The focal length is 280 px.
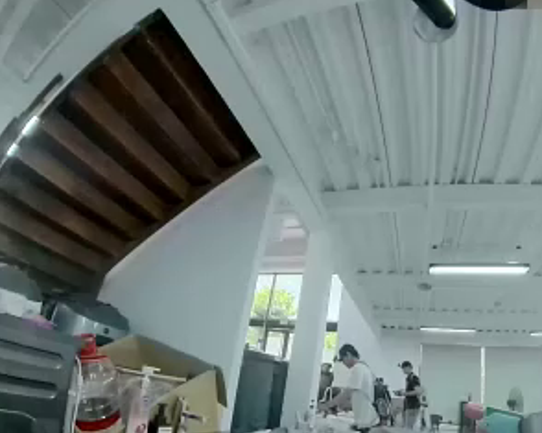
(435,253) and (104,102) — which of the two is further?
(435,253)

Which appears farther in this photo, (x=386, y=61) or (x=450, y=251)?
(x=450, y=251)

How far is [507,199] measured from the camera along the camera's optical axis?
1.885 metres

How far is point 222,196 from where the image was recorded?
242.3cm

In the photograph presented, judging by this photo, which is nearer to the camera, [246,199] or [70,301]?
[70,301]

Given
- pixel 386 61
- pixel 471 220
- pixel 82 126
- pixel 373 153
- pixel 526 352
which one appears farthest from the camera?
pixel 526 352

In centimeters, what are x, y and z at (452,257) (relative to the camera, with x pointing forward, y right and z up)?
(297.4, 222.3, -39.9)

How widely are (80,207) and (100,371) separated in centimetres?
164.5

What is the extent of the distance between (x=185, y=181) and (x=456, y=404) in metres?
5.296

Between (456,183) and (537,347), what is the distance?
428.3 cm

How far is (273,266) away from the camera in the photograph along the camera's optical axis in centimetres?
443.3

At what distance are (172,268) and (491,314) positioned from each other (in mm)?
4797

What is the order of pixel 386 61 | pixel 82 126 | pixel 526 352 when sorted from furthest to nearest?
pixel 526 352 → pixel 82 126 → pixel 386 61

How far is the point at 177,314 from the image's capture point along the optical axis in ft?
6.271

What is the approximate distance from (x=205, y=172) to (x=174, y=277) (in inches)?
33.47

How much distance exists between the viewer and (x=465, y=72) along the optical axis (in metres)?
1.458

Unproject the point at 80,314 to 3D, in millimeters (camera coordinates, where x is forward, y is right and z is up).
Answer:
(1581, -1245, -544)

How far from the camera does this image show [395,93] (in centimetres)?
173.2

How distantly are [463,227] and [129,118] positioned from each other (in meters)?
3.149

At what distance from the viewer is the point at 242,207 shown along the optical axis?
2239 millimetres

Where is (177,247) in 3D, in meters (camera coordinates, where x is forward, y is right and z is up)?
(2.305, -0.771, -0.236)

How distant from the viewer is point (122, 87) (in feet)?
5.477

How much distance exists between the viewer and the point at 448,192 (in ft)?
7.073
